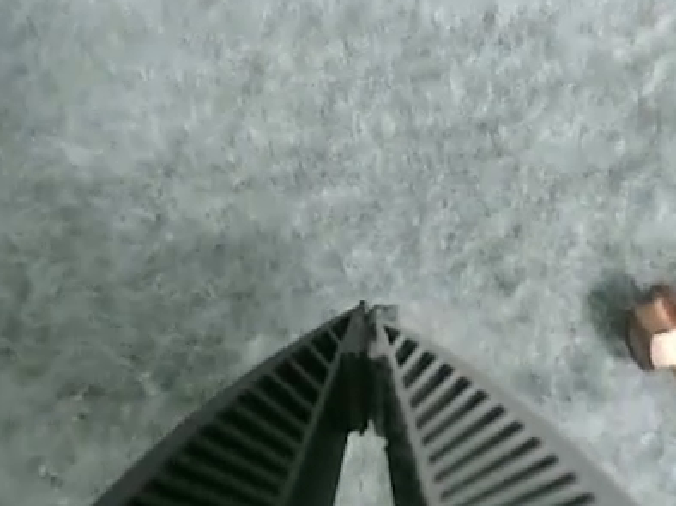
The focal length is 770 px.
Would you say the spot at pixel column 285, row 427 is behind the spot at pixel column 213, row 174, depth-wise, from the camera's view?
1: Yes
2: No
2: No
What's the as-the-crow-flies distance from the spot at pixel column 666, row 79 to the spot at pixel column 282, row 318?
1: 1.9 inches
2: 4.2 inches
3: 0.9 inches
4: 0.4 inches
2: 4.2 inches
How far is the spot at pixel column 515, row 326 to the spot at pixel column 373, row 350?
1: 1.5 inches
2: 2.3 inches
2: 2.3 inches
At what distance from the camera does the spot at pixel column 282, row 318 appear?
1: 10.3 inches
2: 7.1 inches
2: 7.1 inches
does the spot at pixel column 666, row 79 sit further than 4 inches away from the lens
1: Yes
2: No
1: Yes
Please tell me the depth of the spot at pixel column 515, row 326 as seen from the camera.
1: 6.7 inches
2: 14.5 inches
1: 6.7 inches
